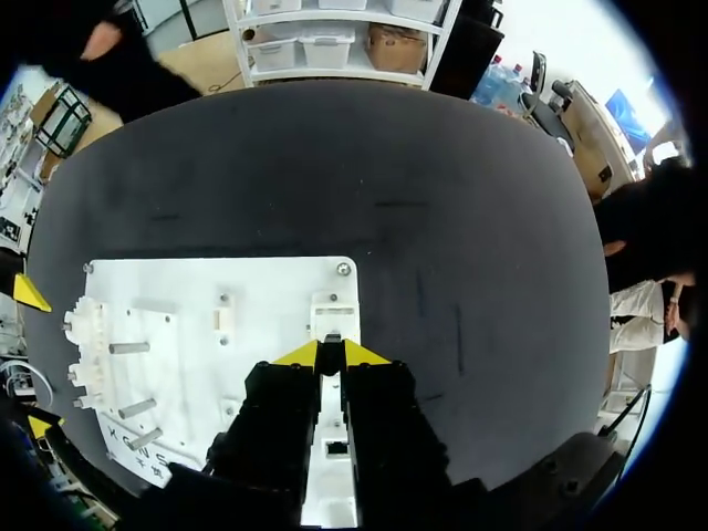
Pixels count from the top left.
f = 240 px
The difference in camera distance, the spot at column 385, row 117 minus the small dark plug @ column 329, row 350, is four inches.
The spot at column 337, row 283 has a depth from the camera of six inches.
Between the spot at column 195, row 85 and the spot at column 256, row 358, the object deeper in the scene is the spot at column 195, row 85.
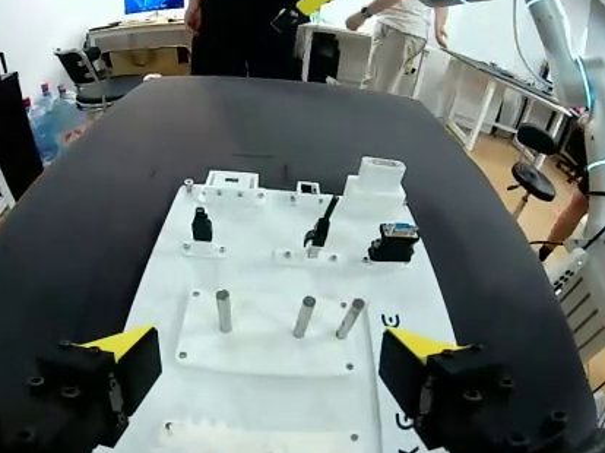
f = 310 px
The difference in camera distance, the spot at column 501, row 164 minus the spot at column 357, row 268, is seventy-nine inches.
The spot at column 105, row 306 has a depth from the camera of eight inches.
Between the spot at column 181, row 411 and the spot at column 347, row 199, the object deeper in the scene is the spot at column 347, row 199.
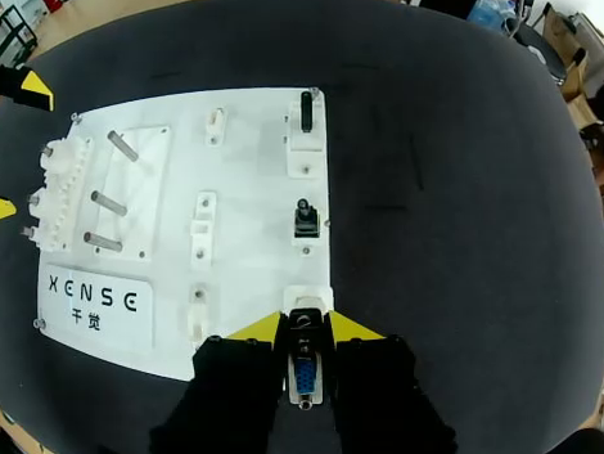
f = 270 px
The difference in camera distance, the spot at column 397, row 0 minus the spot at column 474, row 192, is thirty-two inches.
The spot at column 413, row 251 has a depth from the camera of eight inches.
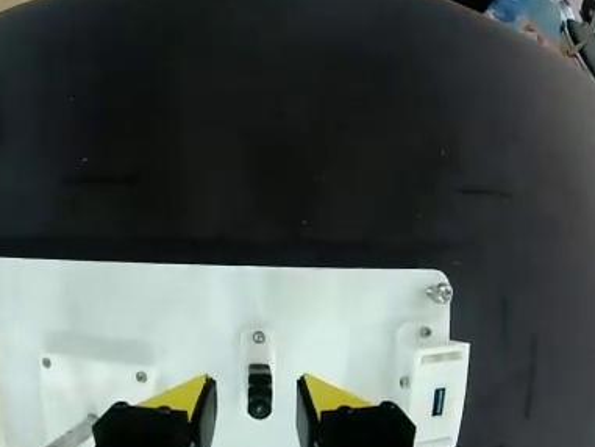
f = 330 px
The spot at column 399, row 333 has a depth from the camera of six inches.
